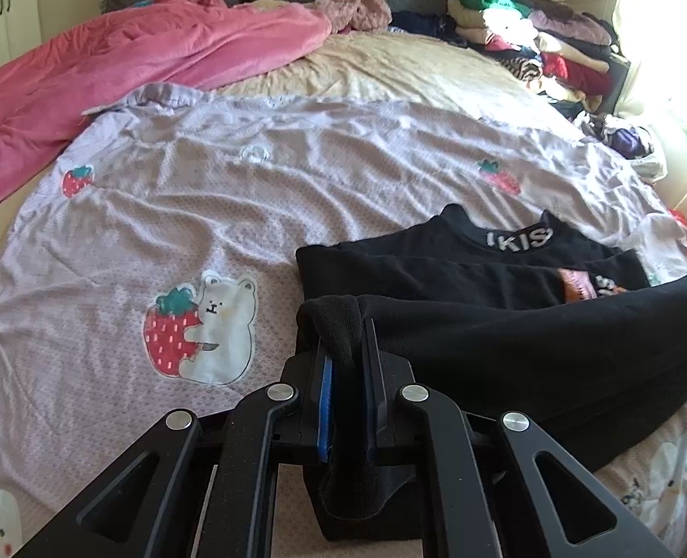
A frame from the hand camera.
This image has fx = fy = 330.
Tell me by how much the wide bed at (356, 69) is farther from the camera than the black garment at (478, 280).
(a) 83.9 cm
(b) 26.0 cm
(c) 46.7 cm
(c)
Tell me the distance from the viewpoint to the spot at pixel (609, 241).
(a) 18.0 cm
(b) 5.4 cm
(c) 9.8 cm
(d) 32.8 cm
(d)
How far does the spot at pixel (190, 59) lie from the point of view of this shot?
(a) 126.1 cm
(b) 51.8 cm
(c) 80.9 cm
(b)
Tell me the distance between the black garment at (478, 280) and the spot at pixel (190, 59).
(a) 69.1 cm
(b) 24.4 cm
(c) 41.1 cm
(a)
how far away is the spot at pixel (437, 276) from the camera in this shot
(a) 94.9 cm
(b) 47.8 cm
(c) 12.1 cm
(d) 24.1 cm
(d)
Estimate the distance that separates the wide bed at (356, 69) and the spot at pixel (214, 421).
(a) 53.9 cm
(b) 21.0 cm
(c) 33.7 cm
(d) 86.4 cm
(d)
